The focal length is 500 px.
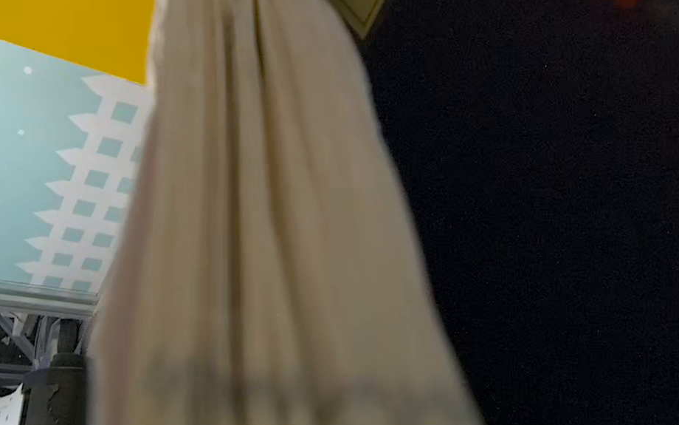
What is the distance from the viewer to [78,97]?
0.58m

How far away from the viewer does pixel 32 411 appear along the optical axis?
0.08 meters

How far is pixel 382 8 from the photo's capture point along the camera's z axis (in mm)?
97

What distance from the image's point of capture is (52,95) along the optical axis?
1.863 feet
